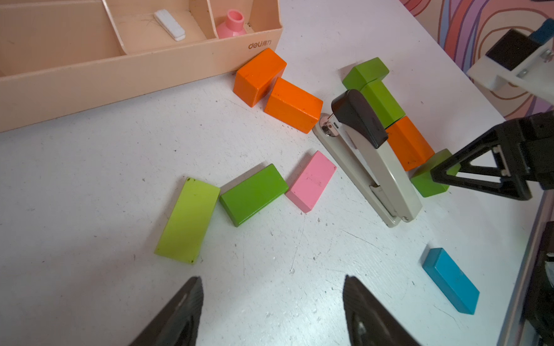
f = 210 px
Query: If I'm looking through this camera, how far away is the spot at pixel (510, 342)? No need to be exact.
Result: 24 centimetres
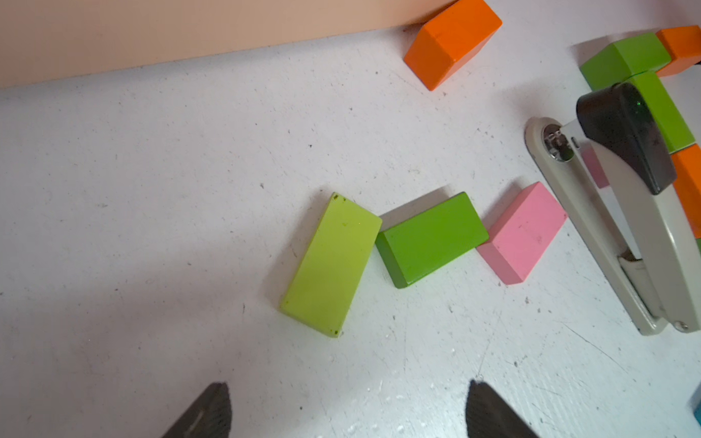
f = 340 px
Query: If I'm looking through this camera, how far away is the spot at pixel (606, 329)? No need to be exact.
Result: 22 centimetres
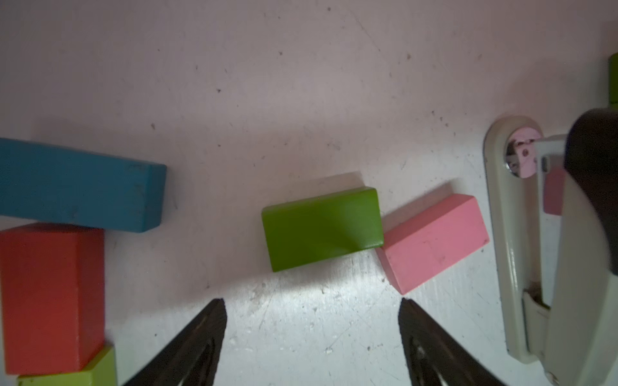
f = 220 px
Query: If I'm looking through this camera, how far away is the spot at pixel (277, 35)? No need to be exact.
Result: 11 centimetres
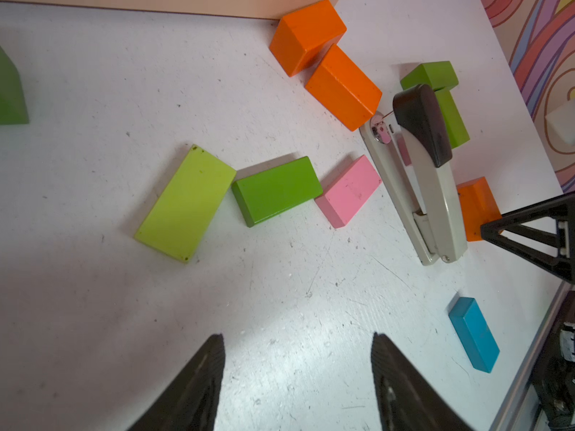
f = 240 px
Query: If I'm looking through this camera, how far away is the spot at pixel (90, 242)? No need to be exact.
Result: 13 centimetres
